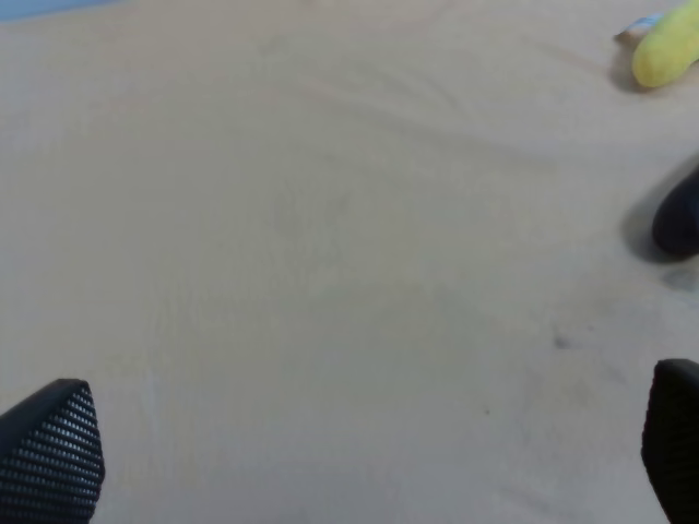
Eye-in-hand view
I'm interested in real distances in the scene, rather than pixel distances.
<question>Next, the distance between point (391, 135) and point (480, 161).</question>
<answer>2.7 inches</answer>
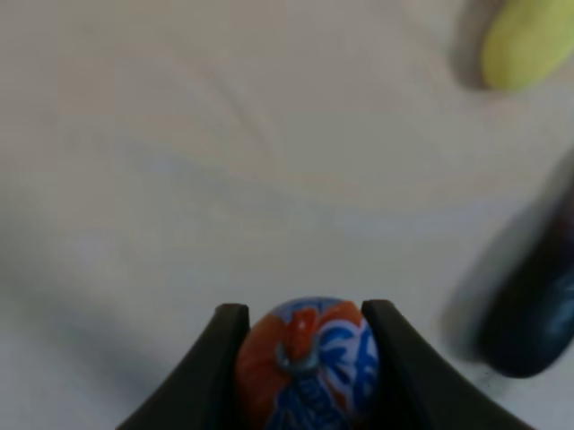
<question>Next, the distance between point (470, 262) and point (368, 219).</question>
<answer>2.7 inches</answer>
